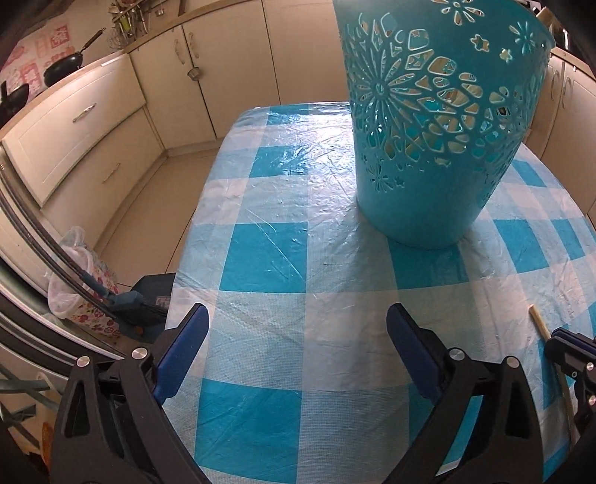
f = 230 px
The Euclidean distance from the surface at <184, 231> to the surface at <156, 75> measures 0.816 meters.
In this image, the depth of the surface at <205, 124> is roughly 0.990 meters.
Between the surface at <156, 75> and the surface at <209, 282>, the nearer to the camera turns out to be the surface at <209, 282>.
Of the surface at <463, 225> and the surface at <411, 381>, the more distant from the viewpoint is the surface at <463, 225>.
The depth of the surface at <184, 231> is 0.781 meters.
